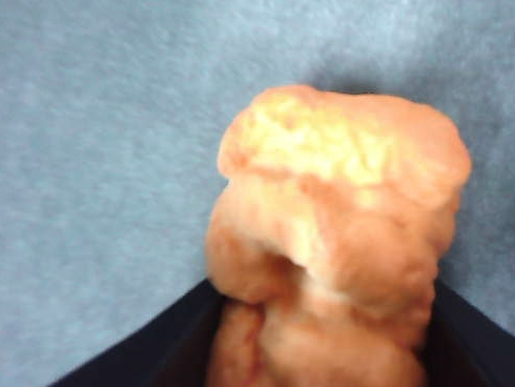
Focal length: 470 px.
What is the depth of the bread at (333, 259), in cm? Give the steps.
Actual size: about 4.3 cm
Endpoints: (206, 241), (436, 274)
Size in pixels = sqrt((436 - 206)^2 + (274 - 241)^2) = 232 px
Depth = focal length * actual size / size in pixels = 470 * 4.3 / 232 = 8.7 cm
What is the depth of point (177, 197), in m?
0.14
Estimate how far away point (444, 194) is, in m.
0.09
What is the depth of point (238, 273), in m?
0.09
